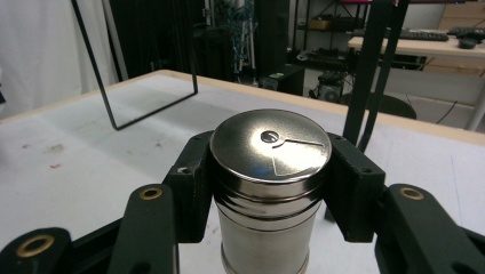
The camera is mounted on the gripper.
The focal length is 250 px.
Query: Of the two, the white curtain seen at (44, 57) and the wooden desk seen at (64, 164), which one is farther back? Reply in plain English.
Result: Between the white curtain seen at (44, 57) and the wooden desk seen at (64, 164), the more distant from the lens is the white curtain.
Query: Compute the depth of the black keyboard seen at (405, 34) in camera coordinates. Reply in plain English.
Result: The range from the camera to the black keyboard seen at (405, 34) is 125.3 cm.
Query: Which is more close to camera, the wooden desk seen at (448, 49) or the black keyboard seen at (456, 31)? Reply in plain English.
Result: In the comparison between the wooden desk seen at (448, 49) and the black keyboard seen at (456, 31), the closer to the camera is the wooden desk.
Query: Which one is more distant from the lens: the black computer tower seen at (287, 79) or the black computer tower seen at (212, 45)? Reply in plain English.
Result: Of the black computer tower seen at (287, 79) and the black computer tower seen at (212, 45), the one sitting further away is the black computer tower seen at (212, 45).
